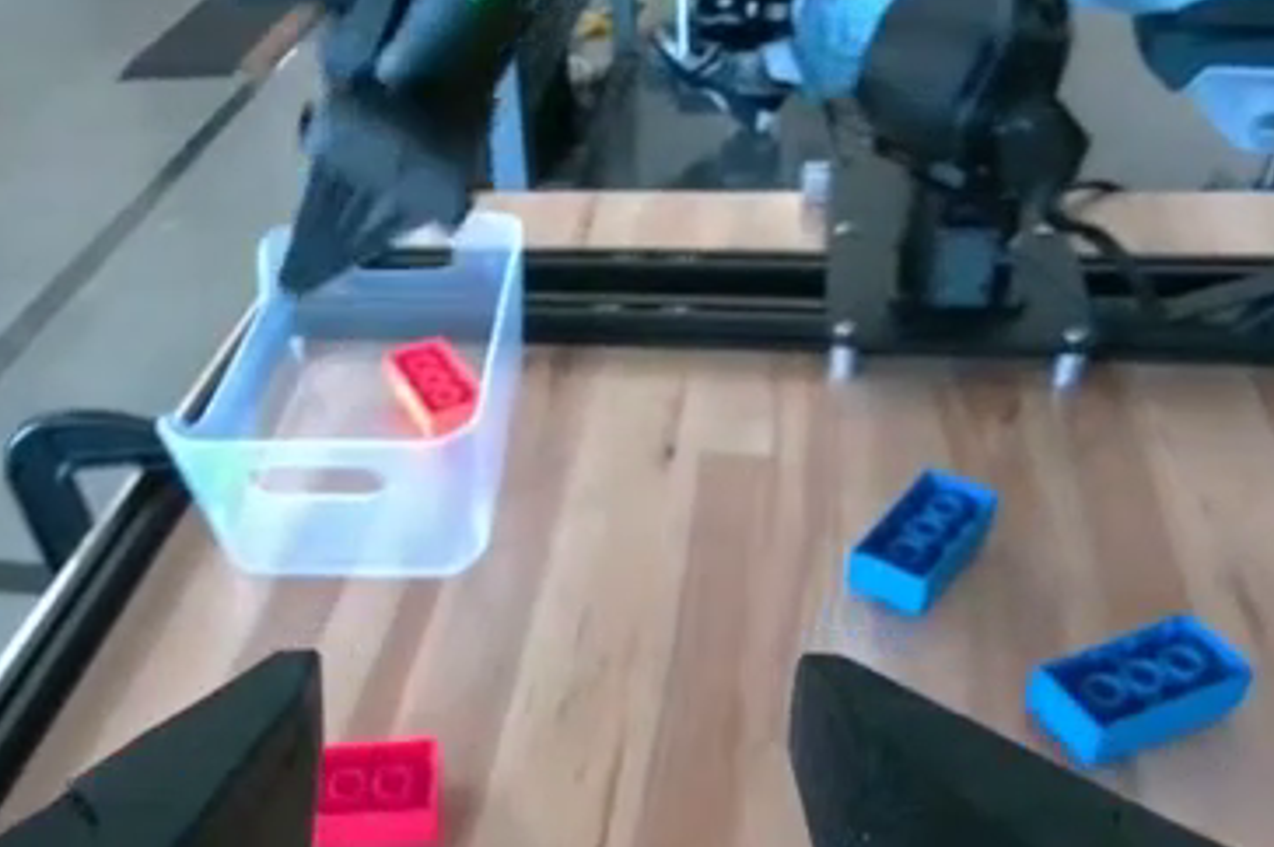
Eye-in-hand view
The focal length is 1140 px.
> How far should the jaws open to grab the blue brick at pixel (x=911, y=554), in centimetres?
Approximately 3.7 centimetres
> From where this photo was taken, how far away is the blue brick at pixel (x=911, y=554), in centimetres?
Approximately 45.1 centimetres
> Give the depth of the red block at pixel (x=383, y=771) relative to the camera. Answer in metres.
Approximately 0.399 metres
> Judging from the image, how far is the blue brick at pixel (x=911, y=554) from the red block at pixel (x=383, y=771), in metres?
Approximately 0.226 metres
